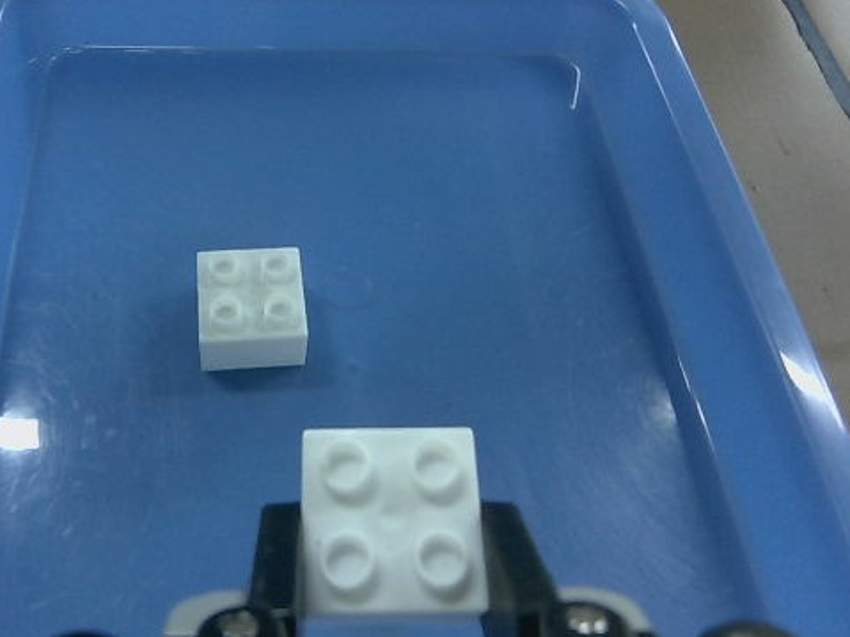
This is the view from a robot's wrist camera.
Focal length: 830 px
Please say whether the block at (x=389, y=495) is too wide for gripper fingers that open to 7 cm. (Y/N)
Answer:
N
Measured from the camera, is the blue tray at (x=485, y=151) farther or closer than the block at (x=389, y=495)?
Answer:
farther
If the blue tray at (x=485, y=151) is your reference, is the block at (x=389, y=495) up or down in this image?
Answer:
down
